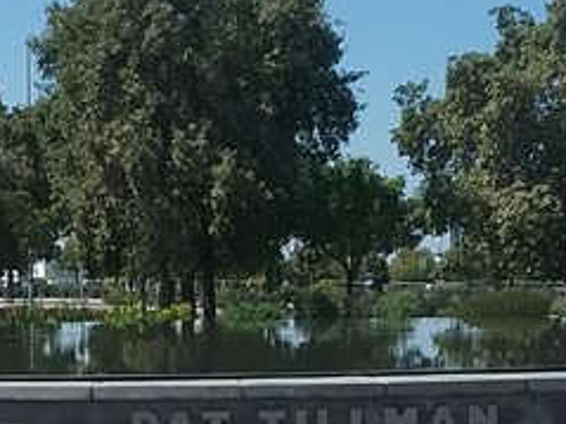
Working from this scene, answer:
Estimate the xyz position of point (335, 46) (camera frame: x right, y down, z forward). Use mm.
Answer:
(999, -3200, 29367)

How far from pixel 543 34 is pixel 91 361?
19.9 m

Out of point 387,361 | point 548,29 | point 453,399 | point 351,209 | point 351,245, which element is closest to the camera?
point 453,399

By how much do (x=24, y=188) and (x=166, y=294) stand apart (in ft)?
13.6

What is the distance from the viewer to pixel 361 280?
6729 cm

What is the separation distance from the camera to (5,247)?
28480mm

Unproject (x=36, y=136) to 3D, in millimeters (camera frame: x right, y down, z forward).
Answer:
(-5661, -1740, 34728)

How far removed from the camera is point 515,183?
30801mm

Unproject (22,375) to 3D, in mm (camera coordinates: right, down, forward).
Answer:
(-2188, 1371, 12724)

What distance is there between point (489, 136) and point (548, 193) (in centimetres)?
175

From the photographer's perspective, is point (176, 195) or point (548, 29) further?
point (548, 29)

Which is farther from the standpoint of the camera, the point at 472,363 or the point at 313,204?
the point at 313,204

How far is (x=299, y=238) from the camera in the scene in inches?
1155

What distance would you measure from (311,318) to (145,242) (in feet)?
11.2

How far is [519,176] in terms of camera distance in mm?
31054

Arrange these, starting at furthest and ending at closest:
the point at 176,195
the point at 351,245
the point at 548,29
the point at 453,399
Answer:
the point at 351,245 > the point at 548,29 > the point at 176,195 > the point at 453,399

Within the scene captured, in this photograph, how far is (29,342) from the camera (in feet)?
59.7

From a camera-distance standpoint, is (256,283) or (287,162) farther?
(256,283)

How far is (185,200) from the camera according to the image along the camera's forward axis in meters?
27.3

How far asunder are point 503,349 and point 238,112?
12.7 metres

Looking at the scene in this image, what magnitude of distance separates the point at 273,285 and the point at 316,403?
3185cm

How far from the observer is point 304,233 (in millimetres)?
28700

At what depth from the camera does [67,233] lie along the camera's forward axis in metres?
31.5
